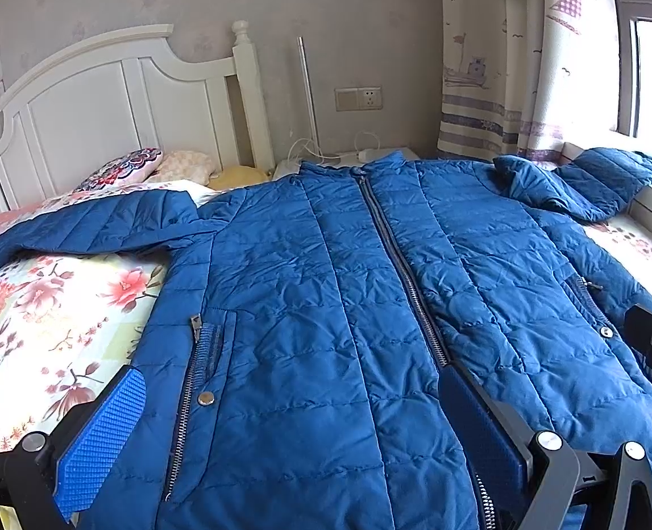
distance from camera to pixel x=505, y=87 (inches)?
29.5 inches or so.
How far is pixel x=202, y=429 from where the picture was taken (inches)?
Somewhere near 8.3 inches.
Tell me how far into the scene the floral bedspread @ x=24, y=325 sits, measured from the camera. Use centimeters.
Somewhere near 28.4 centimeters.
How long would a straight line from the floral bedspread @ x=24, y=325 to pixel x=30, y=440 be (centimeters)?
approx 35.6 centimeters
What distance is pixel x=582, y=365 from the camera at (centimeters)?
20.7 centimeters, roughly.
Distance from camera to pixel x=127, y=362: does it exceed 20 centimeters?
Yes
